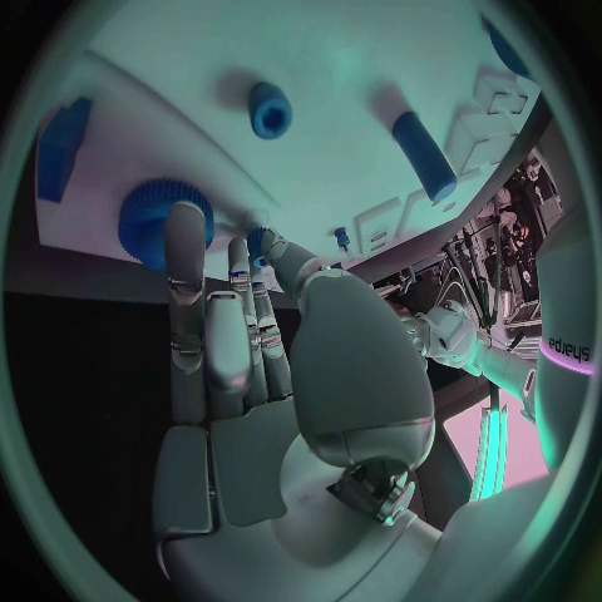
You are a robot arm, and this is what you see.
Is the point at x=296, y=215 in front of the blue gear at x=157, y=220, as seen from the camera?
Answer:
no
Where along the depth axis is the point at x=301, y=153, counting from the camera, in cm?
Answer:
Somewhere near 7cm.
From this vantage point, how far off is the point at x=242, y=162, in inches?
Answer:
Roughly 3in from the viewpoint.
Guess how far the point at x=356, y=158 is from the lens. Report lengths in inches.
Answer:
3in or so.
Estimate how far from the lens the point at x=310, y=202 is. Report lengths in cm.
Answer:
The point at x=310, y=202 sits about 12cm away.
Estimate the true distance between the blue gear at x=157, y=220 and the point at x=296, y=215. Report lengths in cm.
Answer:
The distance is about 10cm.
